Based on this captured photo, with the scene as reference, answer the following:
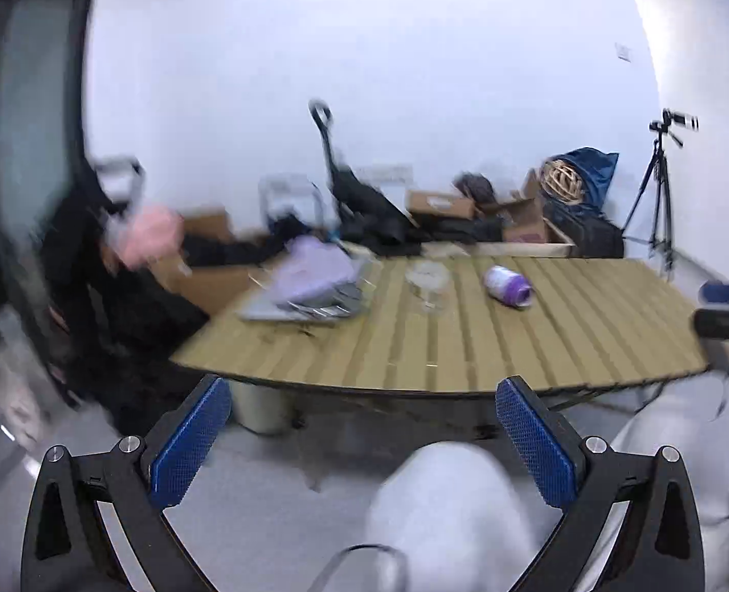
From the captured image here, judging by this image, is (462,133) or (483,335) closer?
(483,335)

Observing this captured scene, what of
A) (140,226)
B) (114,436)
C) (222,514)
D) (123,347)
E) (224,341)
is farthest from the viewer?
(140,226)

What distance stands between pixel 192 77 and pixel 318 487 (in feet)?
6.294

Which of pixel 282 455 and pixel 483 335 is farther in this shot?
pixel 282 455

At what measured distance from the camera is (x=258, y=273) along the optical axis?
90.2 centimetres

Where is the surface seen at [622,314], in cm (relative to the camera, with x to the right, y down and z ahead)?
(53.2, 4.3, 48.4)

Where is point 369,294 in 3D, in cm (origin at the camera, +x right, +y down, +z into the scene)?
(1.0, -0.3, 70.0)

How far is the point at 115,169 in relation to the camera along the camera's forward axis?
0.671 m

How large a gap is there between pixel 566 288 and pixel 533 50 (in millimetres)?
1142

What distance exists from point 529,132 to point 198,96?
1.632 m

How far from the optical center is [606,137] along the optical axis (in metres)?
0.995

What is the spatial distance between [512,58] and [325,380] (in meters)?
1.446

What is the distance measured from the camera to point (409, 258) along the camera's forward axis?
890mm

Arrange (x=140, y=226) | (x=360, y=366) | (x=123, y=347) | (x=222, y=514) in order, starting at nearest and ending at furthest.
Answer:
(x=360, y=366)
(x=222, y=514)
(x=123, y=347)
(x=140, y=226)

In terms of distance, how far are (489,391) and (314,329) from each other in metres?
0.336

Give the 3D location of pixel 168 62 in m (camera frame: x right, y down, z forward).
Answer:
(-1.108, -1.315, 1.137)

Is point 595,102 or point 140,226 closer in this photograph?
point 595,102

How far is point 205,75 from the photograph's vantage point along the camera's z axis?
1181 mm

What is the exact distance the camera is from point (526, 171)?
3.811ft

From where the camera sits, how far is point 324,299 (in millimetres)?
584

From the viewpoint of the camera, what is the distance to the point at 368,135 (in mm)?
1238

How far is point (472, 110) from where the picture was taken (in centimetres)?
110.8

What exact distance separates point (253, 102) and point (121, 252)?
3.213 feet
